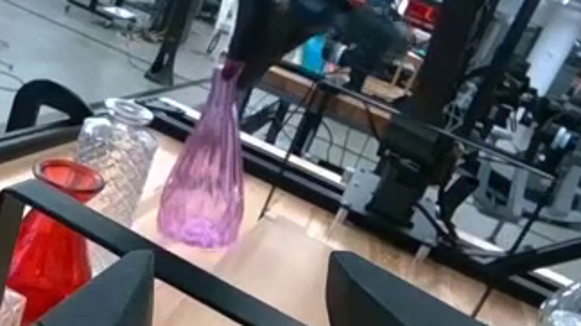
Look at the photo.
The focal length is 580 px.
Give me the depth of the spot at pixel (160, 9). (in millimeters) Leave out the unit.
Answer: 4183
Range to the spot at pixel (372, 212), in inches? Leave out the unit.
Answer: 30.7
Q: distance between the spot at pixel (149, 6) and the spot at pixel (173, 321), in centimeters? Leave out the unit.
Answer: 424.7
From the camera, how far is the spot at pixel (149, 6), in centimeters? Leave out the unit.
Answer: 426.4
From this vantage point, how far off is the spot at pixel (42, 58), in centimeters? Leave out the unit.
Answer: 339.2
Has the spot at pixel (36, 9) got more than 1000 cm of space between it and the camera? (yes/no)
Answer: No.
